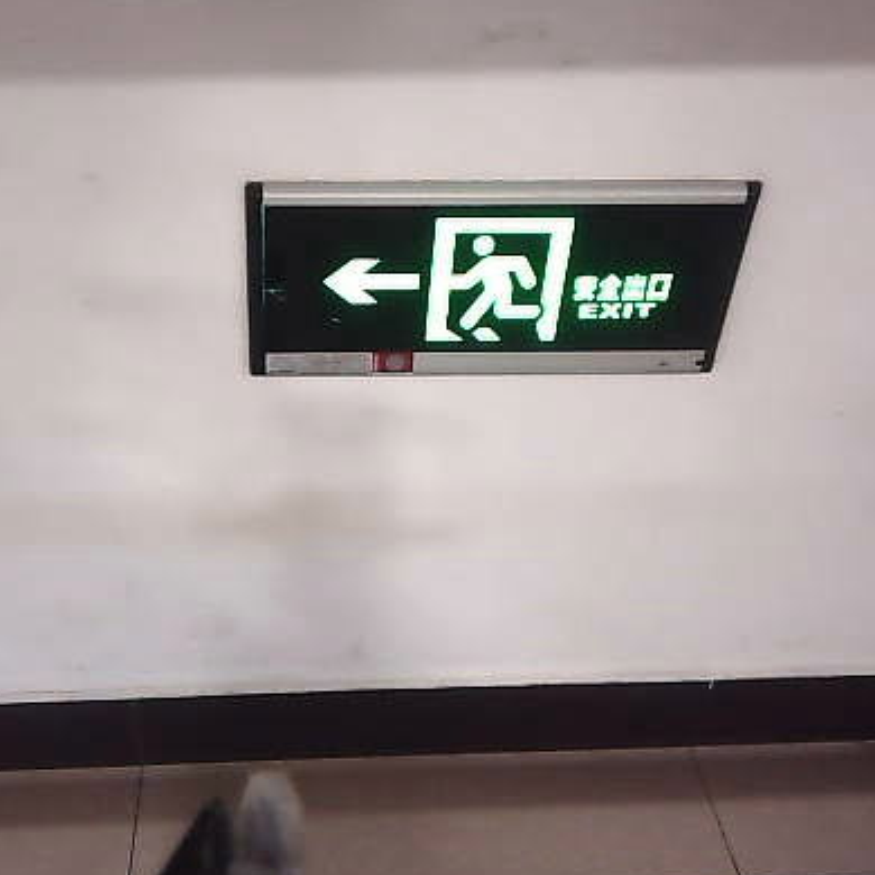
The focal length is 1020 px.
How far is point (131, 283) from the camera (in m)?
0.793
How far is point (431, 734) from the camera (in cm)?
115.1
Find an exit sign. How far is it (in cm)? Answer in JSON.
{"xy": [378, 279], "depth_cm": 79.4}
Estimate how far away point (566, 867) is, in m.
1.060
